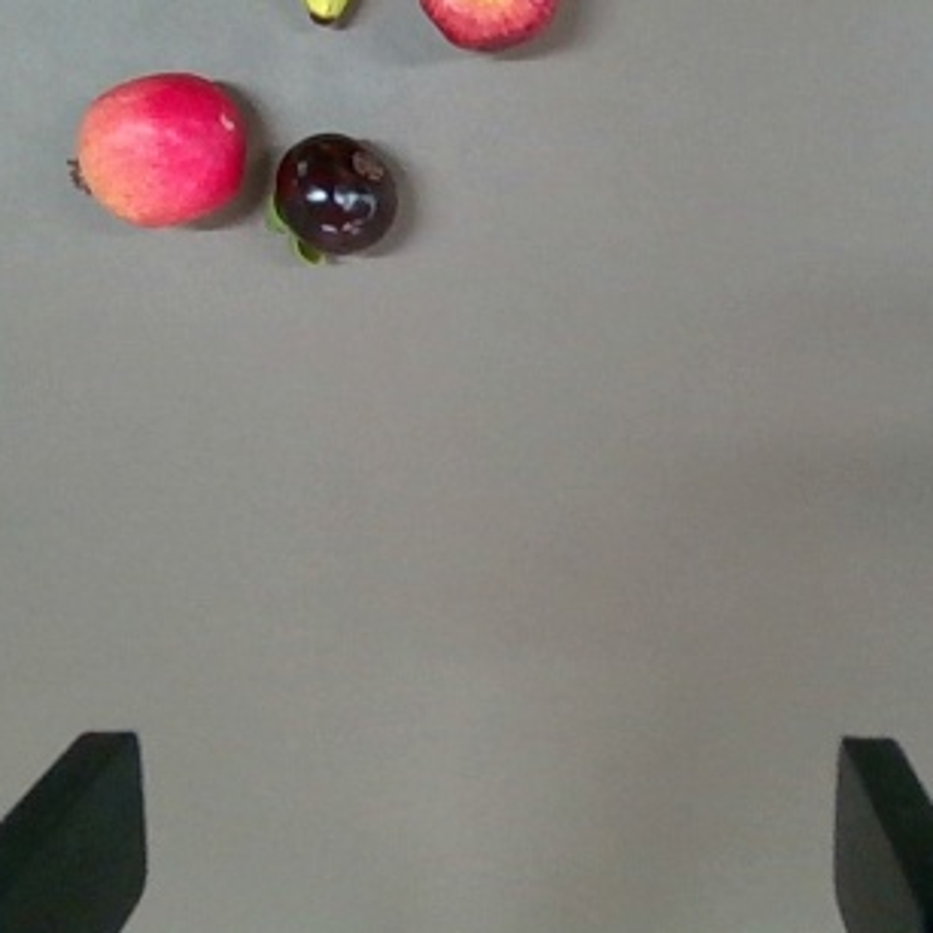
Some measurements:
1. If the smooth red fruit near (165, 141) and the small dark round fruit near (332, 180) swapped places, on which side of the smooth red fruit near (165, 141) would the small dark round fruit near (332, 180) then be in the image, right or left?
left
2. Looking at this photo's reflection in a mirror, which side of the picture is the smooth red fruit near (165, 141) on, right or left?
right
